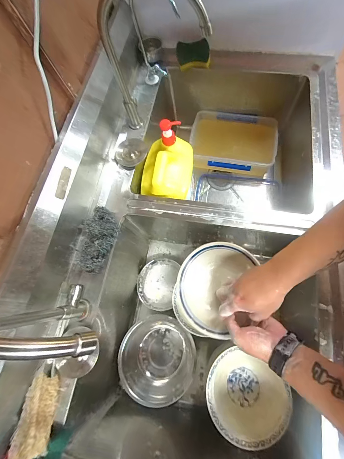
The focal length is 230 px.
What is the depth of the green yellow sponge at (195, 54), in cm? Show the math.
Edge pixels: (175, 54), (210, 54)
Actual size ≈ 10.7 cm
Size in pixels = 210 - 175 = 35 px
Depth = focal length × actual size / size in pixels = 230 × 10.7 / 35 = 70.3 cm
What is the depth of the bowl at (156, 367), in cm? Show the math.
Edge pixels: (156, 314), (156, 408)
Actual size ≈ 26.4 cm
Size in pixels = 408 - 314 = 94 px
Depth = focal length × actual size / size in pixels = 230 × 26.4 / 94 = 64.6 cm
